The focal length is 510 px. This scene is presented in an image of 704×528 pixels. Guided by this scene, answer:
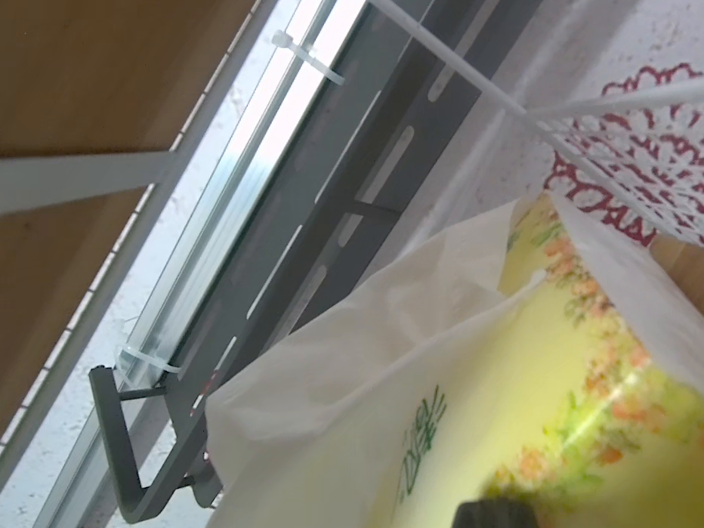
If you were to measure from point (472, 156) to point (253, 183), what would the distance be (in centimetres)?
14.6

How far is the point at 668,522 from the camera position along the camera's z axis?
8.1cm

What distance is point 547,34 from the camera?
1.005ft

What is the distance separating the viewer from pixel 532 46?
0.312 meters

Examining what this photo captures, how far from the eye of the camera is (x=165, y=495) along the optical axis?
34.0cm

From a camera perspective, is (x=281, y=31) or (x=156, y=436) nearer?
(x=281, y=31)

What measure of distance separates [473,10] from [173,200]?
260 mm

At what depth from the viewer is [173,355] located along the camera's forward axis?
16.40 inches

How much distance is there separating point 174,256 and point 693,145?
36.9cm

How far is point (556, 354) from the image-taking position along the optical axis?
96mm

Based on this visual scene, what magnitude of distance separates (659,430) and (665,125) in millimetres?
313

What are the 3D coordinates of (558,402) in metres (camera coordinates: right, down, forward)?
(0.038, 0.024, 0.088)

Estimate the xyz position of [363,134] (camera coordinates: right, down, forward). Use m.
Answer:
(0.007, -0.056, 0.241)

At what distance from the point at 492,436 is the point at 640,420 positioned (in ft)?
0.114

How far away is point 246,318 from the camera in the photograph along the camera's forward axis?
359mm

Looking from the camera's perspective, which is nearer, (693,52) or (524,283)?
(524,283)

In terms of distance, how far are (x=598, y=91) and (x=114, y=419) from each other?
1.265ft

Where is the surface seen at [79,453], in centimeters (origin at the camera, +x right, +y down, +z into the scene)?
(-20.4, 14.0, 48.5)

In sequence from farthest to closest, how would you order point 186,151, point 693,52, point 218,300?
point 218,300
point 693,52
point 186,151

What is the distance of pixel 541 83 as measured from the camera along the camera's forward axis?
1.047 feet

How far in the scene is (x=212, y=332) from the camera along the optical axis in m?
0.389

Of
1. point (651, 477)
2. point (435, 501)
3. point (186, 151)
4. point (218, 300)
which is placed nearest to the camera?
point (651, 477)

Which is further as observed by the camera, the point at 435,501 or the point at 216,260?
the point at 216,260
